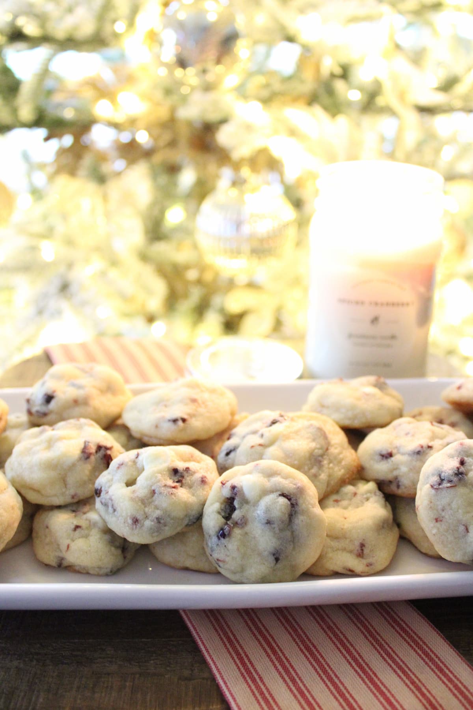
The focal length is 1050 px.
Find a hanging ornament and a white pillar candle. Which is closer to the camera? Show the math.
Hanging ornament: at (245, 226), depth: about 90.3 cm
White pillar candle: at (371, 269), depth: about 64.1 cm
Comparison: 64.1 < 90.3
Closer: white pillar candle
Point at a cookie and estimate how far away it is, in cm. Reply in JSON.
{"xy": [293, 447], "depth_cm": 50.6}
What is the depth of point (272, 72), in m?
0.894
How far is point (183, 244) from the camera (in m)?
1.029
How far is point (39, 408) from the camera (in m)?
0.553
